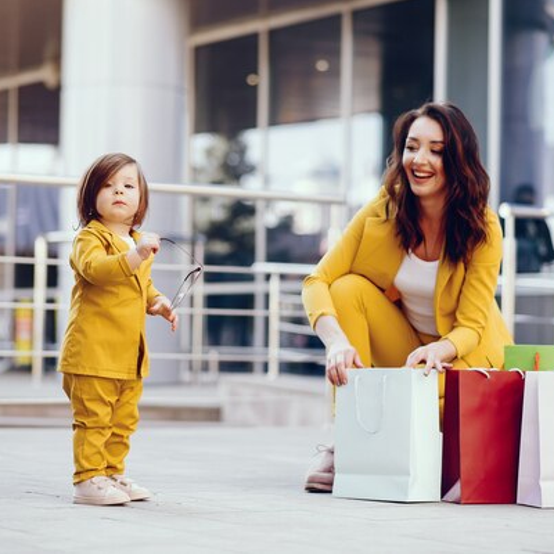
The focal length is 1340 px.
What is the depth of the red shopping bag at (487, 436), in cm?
383.0
